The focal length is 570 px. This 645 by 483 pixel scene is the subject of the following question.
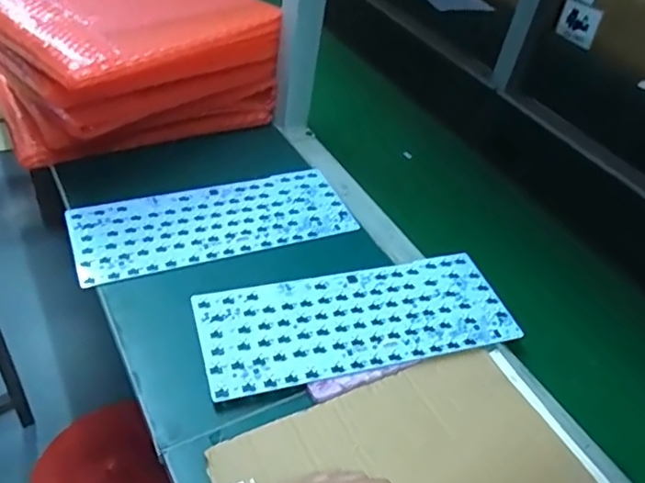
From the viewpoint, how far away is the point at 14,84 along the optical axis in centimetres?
69.9

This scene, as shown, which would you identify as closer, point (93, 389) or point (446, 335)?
point (446, 335)

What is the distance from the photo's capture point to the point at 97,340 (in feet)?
4.949

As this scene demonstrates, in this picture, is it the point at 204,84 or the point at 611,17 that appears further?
the point at 611,17

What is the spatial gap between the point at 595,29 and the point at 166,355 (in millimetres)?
1445

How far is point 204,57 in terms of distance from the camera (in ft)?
2.202

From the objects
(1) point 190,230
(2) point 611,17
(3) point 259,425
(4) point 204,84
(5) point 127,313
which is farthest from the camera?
(2) point 611,17

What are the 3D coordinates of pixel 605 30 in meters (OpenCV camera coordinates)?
(0.711, -0.531, 1.434)

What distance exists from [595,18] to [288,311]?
1.353 metres

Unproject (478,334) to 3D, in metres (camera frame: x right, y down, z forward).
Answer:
(0.154, 0.092, 0.564)

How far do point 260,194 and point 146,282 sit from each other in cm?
18.6

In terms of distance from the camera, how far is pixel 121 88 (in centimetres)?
62.3

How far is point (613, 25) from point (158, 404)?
1440mm

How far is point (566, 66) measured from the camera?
4.448 ft

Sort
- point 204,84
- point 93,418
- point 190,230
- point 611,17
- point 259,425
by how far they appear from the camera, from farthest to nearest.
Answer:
point 611,17
point 93,418
point 204,84
point 190,230
point 259,425

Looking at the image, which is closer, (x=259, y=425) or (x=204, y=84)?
(x=259, y=425)

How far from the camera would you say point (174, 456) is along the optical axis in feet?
1.471

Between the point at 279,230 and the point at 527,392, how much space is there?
31.1cm

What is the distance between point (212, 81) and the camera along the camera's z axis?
0.714 m

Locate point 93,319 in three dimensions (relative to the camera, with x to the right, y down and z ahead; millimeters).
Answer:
(-611, 207, 1520)

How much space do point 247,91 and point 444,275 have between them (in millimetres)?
367

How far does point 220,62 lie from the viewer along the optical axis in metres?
0.702

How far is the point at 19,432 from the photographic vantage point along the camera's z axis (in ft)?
3.975
